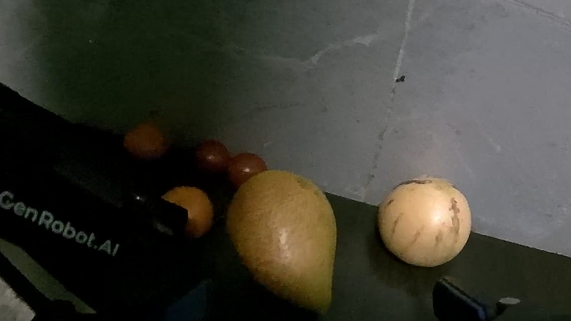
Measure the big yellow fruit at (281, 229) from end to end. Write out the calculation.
Real span ≈ 5.4 cm
Endpoints: (276, 294), (286, 172)
Apparent span = √((286 − 276)² + (294 − 172)²) = 122 px
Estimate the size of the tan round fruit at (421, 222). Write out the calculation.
Real span ≈ 4.8 cm
Endpoints: (378, 222), (471, 222)
Apparent span = 471 − 378 = 93 px
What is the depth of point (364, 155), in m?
0.212
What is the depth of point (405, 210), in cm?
18.1
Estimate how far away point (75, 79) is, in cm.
22.7
